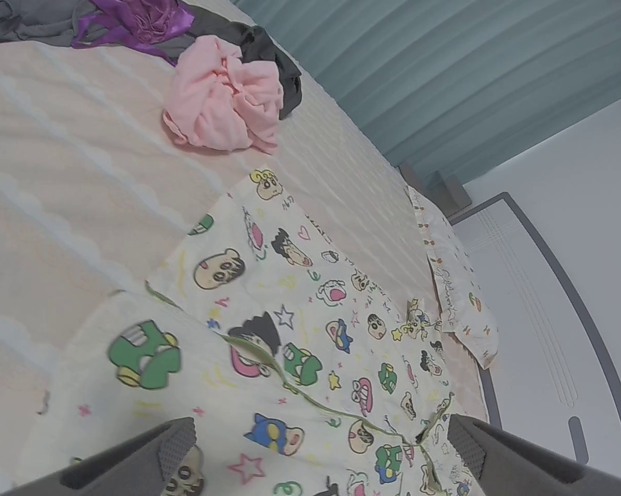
Input: Give me the depth of point 249,345. I need it in cm.
Output: 20.7 cm
Input: Camera-wise, point 385,335 or point 526,128, which is closer?
Output: point 385,335
Input: Which is nearer to the camera, would you say: point 134,426 or point 517,414?
Output: point 134,426
Input: Estimate the camera's range to point 475,220. I need it in cm.
Output: 133.2 cm
Input: Given 25 cm, is point 358,317 nearer the camera than that? Answer yes or no.
Output: no
